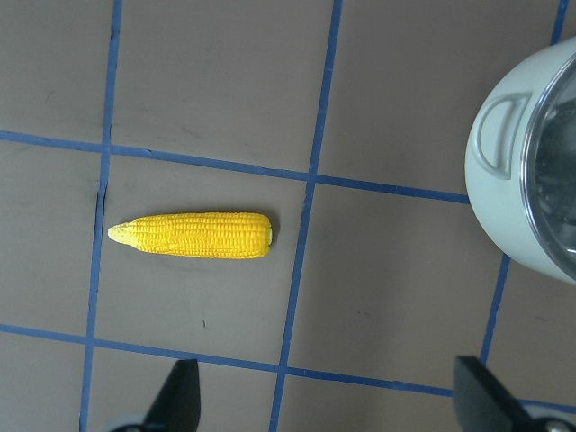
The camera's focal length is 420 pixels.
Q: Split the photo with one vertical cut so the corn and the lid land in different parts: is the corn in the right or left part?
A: left
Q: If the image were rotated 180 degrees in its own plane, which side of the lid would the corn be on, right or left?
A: right
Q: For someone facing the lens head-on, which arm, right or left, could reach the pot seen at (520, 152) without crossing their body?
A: left
